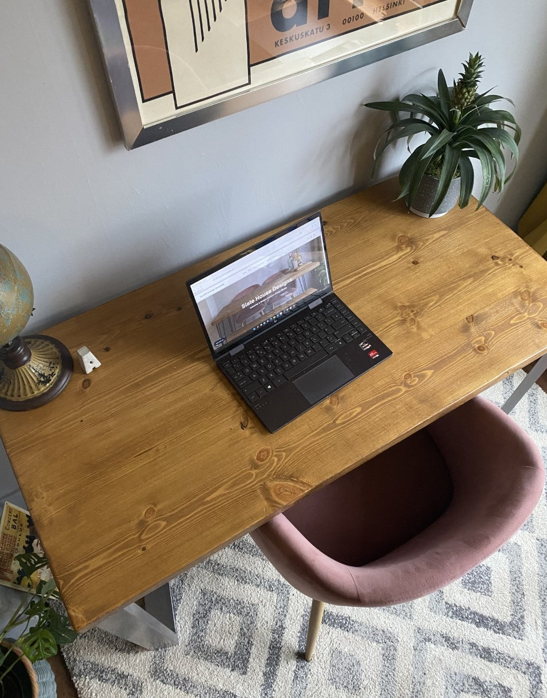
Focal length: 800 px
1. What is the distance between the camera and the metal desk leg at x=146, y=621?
Its depth is about 177.6 centimetres.
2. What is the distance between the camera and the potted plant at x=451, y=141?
Its depth is about 168.3 centimetres.
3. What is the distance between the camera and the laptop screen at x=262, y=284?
Its depth is about 160.1 centimetres.
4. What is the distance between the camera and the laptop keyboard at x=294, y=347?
Its depth is about 164.5 centimetres.
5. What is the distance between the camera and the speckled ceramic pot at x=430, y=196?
Its depth is about 178.1 centimetres.
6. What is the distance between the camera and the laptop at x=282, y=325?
Its depth is about 167.8 centimetres.
